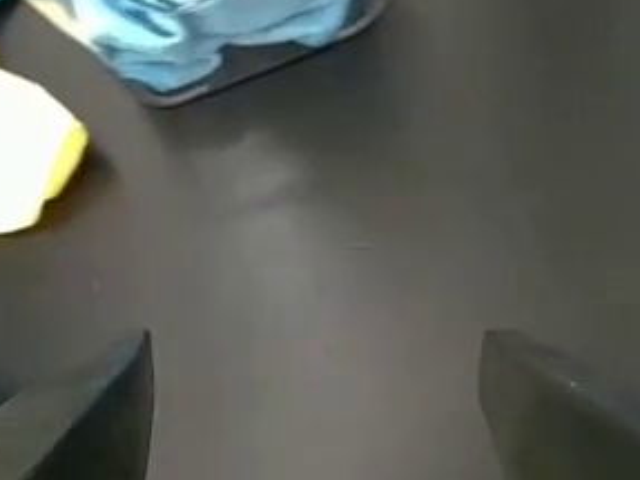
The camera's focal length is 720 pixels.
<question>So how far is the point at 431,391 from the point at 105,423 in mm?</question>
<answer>234</answer>
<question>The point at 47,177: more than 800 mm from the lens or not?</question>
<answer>no</answer>
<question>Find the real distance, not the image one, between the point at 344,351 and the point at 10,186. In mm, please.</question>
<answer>192</answer>
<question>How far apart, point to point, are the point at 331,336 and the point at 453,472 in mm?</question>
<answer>74</answer>
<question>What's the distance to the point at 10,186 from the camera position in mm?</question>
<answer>359</answer>
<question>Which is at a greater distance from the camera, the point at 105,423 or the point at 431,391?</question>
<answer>point at 431,391</answer>
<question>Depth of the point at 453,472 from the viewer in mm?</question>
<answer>286</answer>
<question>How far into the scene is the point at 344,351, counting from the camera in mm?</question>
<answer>312</answer>
